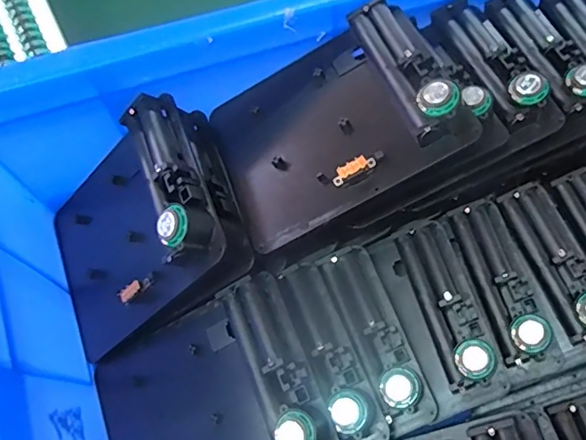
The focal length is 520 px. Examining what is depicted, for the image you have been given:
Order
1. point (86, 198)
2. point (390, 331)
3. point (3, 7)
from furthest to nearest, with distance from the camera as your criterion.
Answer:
point (3, 7) > point (86, 198) > point (390, 331)

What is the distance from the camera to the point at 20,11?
445mm

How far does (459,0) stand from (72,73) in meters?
0.23

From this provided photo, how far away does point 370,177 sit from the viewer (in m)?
0.27

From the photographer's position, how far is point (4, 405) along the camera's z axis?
216 millimetres

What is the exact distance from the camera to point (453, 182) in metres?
0.29

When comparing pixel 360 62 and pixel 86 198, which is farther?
pixel 86 198

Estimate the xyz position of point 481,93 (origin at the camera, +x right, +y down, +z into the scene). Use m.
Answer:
(0.099, -0.066, 0.268)

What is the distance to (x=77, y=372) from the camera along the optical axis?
308mm

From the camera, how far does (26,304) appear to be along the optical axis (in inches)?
10.96

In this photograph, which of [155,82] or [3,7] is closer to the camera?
[155,82]

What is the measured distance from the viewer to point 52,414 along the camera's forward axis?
0.836 feet

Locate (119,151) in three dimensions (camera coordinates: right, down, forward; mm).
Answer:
(-105, -41, 332)

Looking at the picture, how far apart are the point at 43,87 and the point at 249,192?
0.384ft

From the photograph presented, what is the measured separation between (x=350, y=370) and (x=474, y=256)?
0.333 ft

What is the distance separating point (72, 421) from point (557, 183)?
314 millimetres

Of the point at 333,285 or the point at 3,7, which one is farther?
the point at 3,7

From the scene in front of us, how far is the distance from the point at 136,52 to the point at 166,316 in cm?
14.3

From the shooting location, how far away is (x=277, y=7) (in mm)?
299

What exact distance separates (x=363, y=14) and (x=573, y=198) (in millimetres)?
171

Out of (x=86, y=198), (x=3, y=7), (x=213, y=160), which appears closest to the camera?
(x=213, y=160)

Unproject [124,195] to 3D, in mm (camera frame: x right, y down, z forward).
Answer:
(-101, -14, 326)

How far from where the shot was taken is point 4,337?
0.24m
